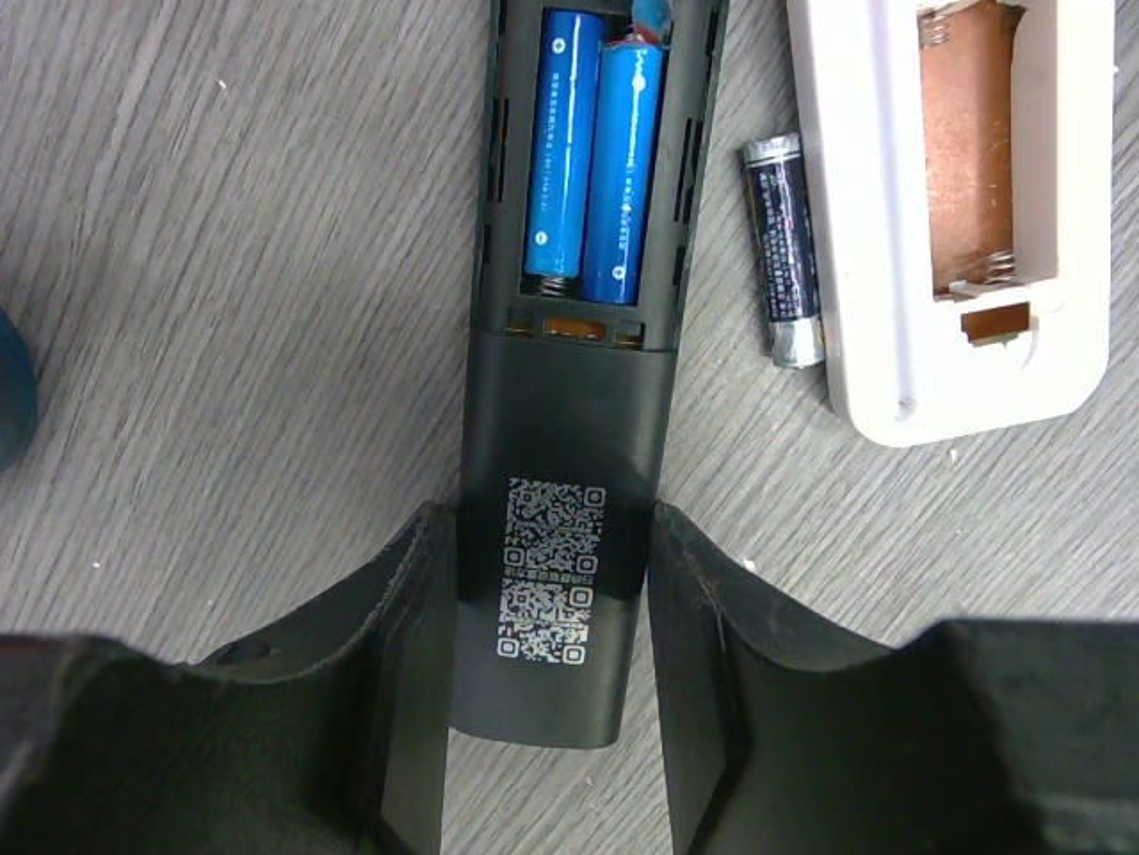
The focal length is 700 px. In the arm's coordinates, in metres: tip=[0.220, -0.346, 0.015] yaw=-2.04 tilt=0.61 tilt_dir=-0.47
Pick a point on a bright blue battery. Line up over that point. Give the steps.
Bright blue battery: pixel (623, 134)
Spot straight below the gripper: (555, 516)
Gap right in the picture ≈ 0.012 m
Gap up in the picture ≈ 0.074 m
Picture right, in the arm's axes = (cos(yaw), sin(yaw)) = (cos(-2.04), sin(-2.04)) = (-0.452, -0.892)
Picture up, in the arm's axes = (-sin(yaw), cos(yaw)) = (0.892, -0.452)
Move = gap right × picture right + gap up × picture up = 0.012 × (-0.452, -0.892) + 0.074 × (0.892, -0.452) = (0.061, -0.044) m
New position = tip + move = (0.220, -0.346) + (0.061, -0.044) = (0.281, -0.390) m
Distance to move = √(0.061² + (-0.044)²) = 0.075 m
Lined up to begin with (within 0.02 m)? 0.075 ≥ 0.02, so no
